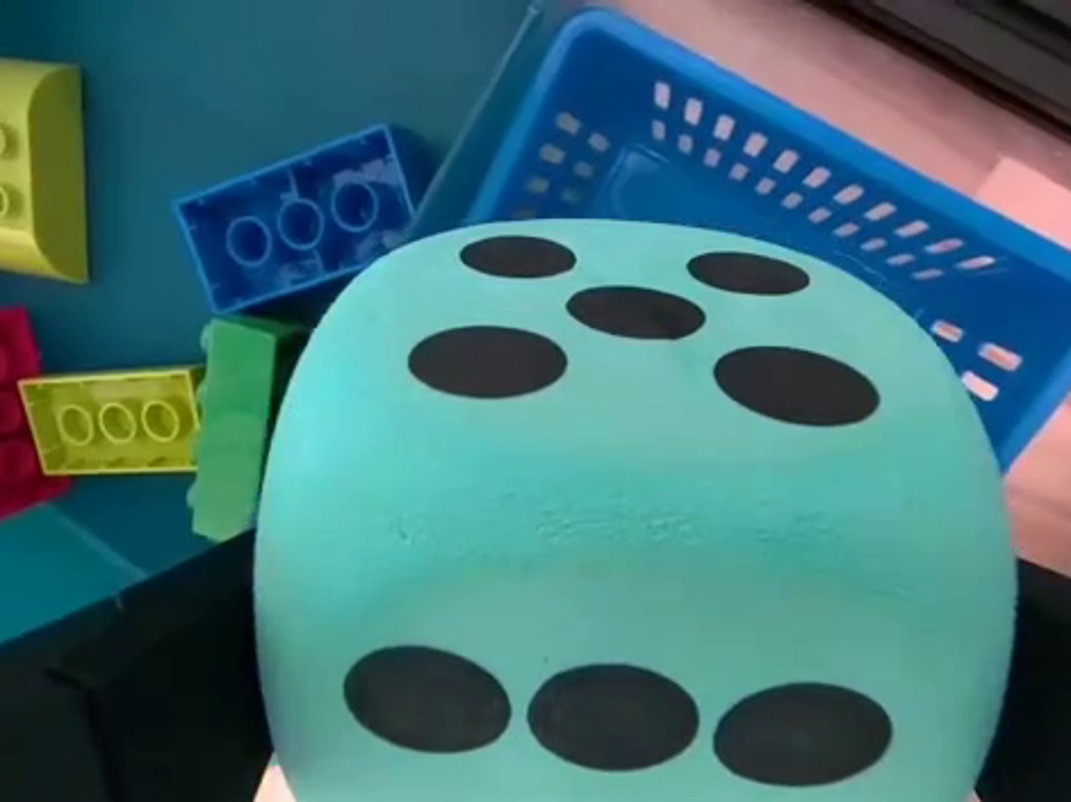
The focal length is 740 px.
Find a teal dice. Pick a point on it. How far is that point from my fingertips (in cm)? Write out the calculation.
Where the fingertips would meet: at (608, 539), depth: about 10.9 cm
Teal dice: at (639, 566), depth: about 7.0 cm
Forward = object depth - fingertip depth = 7.0 - 10.9 = -3.9 cm
Right of the fingertips: about -0.1 cm
Down from the fingertips: about -0.4 cm
Straight-line distance = sqrt(forward^2 + right^2 + down^2) = sqrt((-3.9)^2 + (-0.1)^2 + (-0.4)^2) = 3.9 cm
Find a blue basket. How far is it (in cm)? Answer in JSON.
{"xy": [655, 140], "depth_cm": 18.1}
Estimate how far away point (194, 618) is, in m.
0.07
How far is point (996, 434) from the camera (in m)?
0.14
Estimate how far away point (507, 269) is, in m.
0.10
